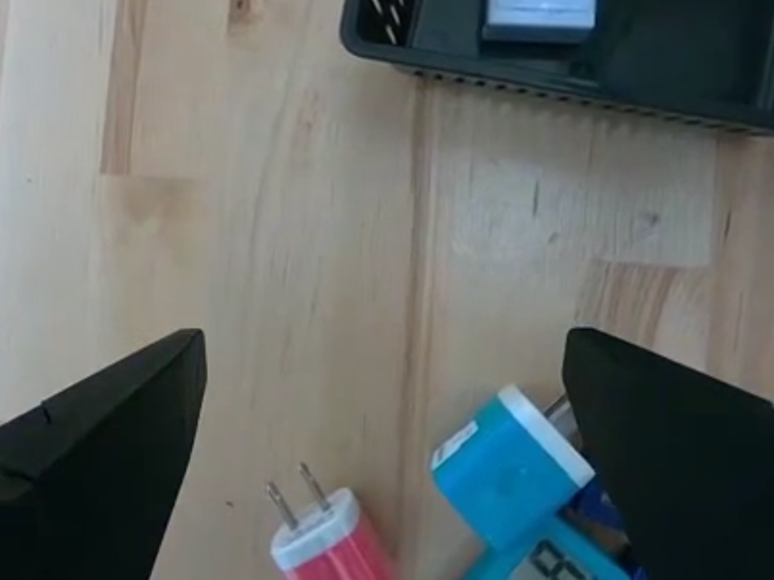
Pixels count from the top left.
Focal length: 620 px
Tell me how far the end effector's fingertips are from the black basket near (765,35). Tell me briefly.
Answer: Something like 192 mm.
